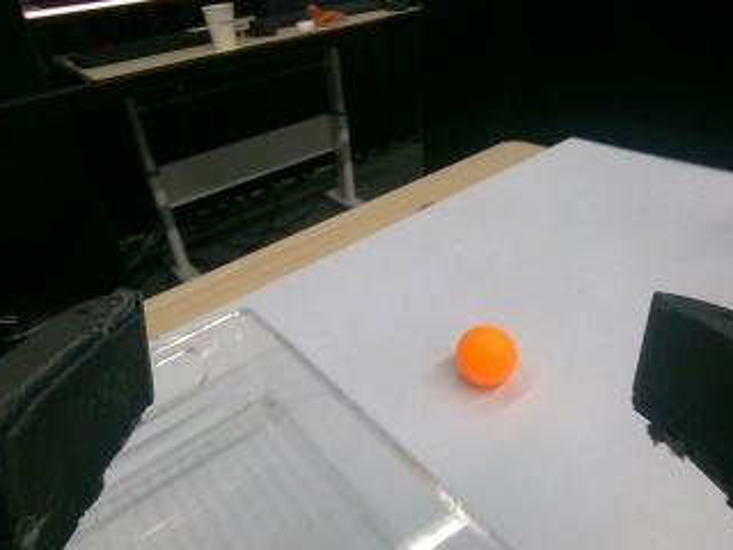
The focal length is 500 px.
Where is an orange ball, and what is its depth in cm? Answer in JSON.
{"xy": [489, 347], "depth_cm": 32.2}
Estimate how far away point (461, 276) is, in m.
0.45
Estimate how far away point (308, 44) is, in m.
1.29
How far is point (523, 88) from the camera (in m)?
1.09
